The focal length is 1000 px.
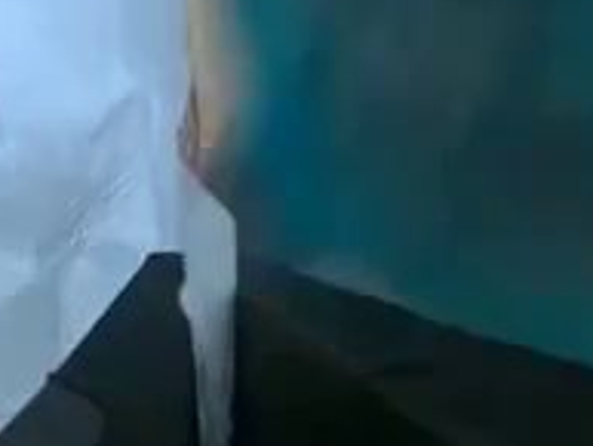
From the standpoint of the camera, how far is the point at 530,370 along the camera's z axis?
7.7cm

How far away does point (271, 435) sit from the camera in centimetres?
8.0

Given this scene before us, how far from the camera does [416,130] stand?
0.192 metres

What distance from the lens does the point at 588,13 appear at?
16.9 centimetres

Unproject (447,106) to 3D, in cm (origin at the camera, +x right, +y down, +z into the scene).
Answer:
(2.6, -2.1, 18.6)

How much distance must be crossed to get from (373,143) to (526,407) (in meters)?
0.134

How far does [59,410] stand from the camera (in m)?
0.068

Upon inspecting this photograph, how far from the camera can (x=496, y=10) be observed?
17.6 cm

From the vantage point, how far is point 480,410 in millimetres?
71

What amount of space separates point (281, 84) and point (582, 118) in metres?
0.067

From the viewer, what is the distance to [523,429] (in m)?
0.067

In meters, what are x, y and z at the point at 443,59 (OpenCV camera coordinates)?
(0.025, -0.029, 0.184)

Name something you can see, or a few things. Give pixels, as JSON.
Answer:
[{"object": "white paper scrap", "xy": [1, 143]}]
